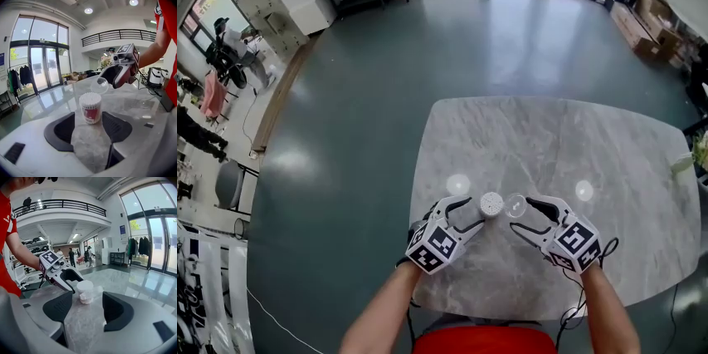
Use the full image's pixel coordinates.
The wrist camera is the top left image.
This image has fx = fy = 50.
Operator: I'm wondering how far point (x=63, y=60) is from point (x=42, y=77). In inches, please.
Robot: They're about 63.8in apart.
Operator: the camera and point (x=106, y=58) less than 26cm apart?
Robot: No.
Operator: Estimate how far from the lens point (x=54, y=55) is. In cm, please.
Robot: It's roughly 222.4cm from the lens.
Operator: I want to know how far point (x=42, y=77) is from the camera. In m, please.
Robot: Maybe 1.963m.
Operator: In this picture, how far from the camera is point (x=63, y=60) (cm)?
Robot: 275.6cm, roughly.
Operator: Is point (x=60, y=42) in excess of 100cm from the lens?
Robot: Yes.
